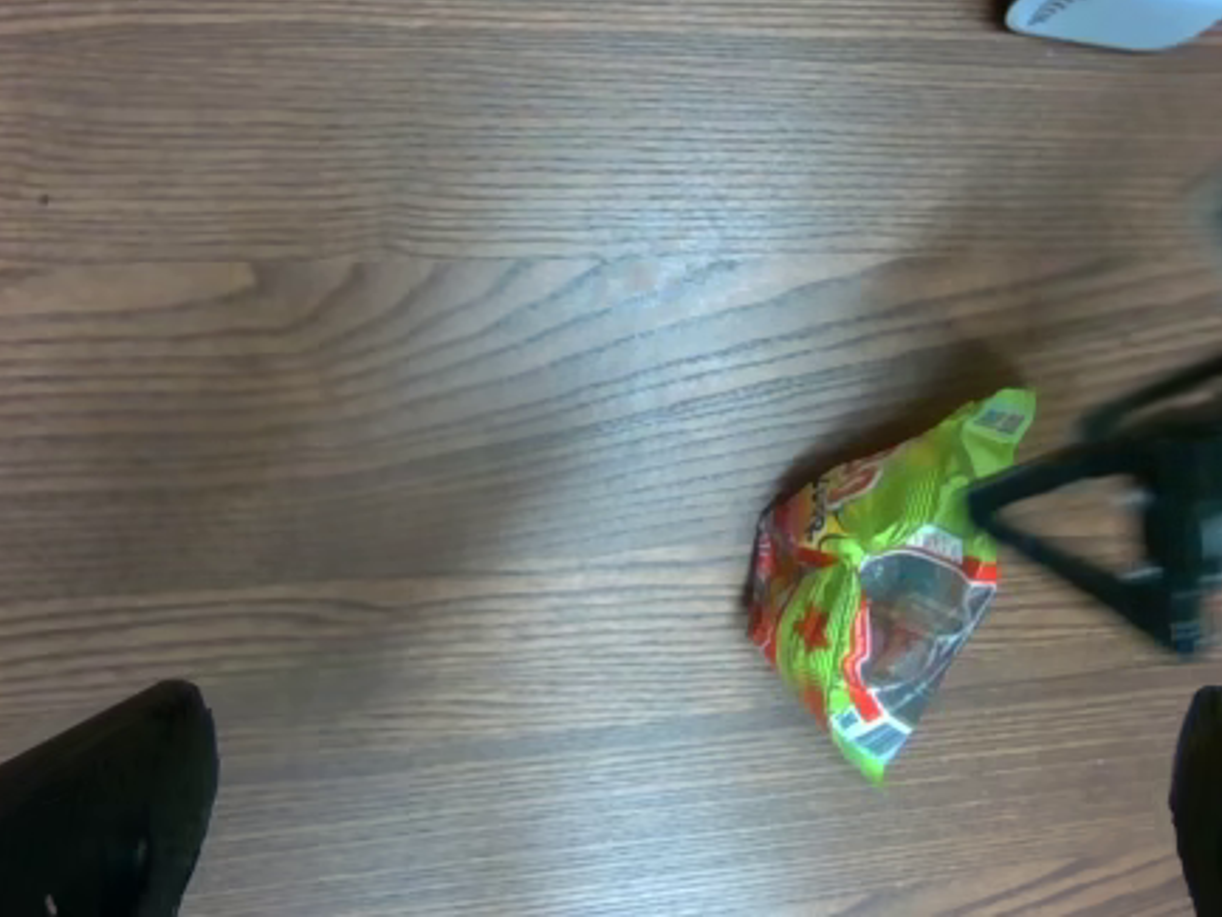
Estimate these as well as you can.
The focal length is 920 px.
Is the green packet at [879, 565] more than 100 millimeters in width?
No
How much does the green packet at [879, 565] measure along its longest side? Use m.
0.128 meters or so.
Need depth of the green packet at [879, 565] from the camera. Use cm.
Around 33.8 centimeters.
